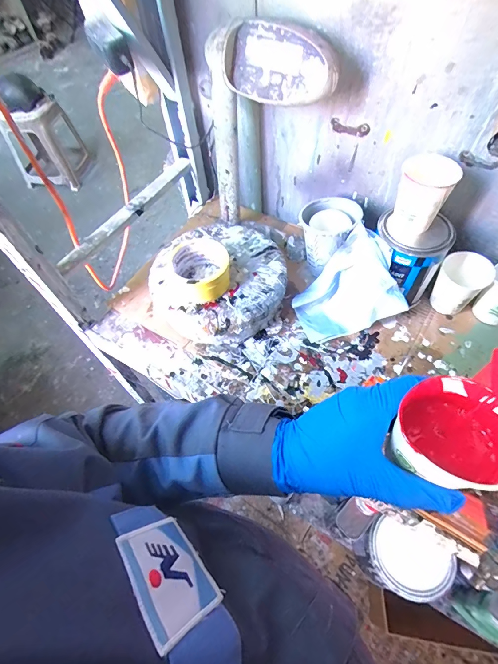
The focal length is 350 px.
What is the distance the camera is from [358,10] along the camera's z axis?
0.41 m

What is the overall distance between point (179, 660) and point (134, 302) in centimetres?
53.5

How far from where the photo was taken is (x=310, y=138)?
0.56m

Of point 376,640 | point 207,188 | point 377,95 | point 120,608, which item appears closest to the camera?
point 120,608

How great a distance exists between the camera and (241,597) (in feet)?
0.81

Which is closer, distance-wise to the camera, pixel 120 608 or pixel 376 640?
pixel 120 608

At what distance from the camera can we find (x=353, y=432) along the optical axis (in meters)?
0.25

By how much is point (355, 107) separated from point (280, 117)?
4.84 inches

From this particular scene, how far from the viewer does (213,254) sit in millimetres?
563

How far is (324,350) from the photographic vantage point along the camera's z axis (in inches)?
22.04

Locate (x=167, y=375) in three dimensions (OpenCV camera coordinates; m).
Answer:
(-0.132, 0.070, 0.566)

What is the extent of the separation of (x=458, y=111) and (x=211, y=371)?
485 mm

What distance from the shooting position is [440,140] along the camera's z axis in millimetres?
471

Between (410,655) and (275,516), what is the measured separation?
0.53 metres

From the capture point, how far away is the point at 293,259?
67.2 centimetres

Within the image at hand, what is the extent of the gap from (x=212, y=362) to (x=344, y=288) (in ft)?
0.80

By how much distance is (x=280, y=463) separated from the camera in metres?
0.26

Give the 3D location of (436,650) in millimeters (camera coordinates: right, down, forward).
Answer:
(554, 942, 1031)

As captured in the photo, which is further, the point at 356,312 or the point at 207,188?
the point at 207,188

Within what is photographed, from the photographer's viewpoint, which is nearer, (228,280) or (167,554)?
(167,554)

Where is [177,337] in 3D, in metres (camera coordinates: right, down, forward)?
(-0.120, 0.009, 0.588)

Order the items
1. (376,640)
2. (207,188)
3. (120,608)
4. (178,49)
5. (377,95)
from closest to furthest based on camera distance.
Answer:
(120,608) < (377,95) < (178,49) < (207,188) < (376,640)

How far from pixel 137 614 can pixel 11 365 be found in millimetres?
1879
